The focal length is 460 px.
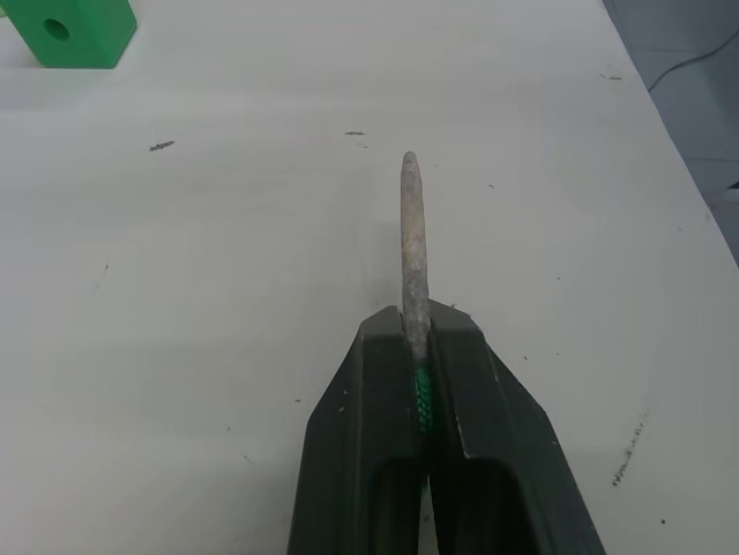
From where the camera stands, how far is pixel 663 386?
102mm

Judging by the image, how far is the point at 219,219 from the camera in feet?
0.43

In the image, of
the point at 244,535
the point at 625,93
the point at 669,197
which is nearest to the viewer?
the point at 244,535

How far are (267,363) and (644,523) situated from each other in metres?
0.08

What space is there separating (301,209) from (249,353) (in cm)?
4.5

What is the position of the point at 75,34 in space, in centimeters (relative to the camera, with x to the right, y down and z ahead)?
(-10.5, -8.7, 16.1)

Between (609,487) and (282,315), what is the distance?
3.17 inches

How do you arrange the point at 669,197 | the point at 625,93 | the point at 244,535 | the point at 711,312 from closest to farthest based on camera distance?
1. the point at 244,535
2. the point at 711,312
3. the point at 669,197
4. the point at 625,93

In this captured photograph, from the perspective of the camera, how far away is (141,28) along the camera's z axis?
0.19 meters

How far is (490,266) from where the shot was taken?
4.72 inches

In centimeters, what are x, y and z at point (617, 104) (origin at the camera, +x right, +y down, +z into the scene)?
(8.6, -6.0, 15.7)

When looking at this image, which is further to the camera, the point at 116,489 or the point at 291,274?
the point at 291,274

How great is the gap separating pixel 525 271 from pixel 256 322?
7.0 cm

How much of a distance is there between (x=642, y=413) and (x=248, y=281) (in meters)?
0.10

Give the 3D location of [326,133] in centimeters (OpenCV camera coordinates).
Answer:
(-1.4, -4.7, 14.9)

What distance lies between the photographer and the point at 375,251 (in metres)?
0.12

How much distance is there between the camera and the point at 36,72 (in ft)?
0.57

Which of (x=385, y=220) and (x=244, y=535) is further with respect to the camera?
(x=385, y=220)

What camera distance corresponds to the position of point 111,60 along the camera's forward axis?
172 mm

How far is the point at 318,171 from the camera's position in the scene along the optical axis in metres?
0.14

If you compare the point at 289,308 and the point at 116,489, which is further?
the point at 289,308

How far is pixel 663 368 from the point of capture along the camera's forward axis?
0.10 metres
